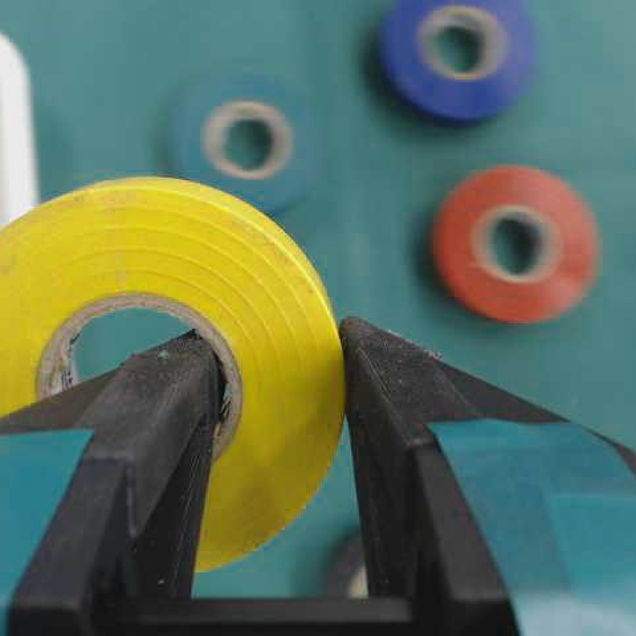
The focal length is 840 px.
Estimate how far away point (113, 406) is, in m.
0.110
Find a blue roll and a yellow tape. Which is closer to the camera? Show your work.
Blue roll: pixel (477, 93), depth: about 41.6 cm
Yellow tape: pixel (180, 241), depth: about 14.0 cm
Comparison: 14.0 < 41.6
Answer: yellow tape
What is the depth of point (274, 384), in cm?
14.8
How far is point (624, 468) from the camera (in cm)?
8.4
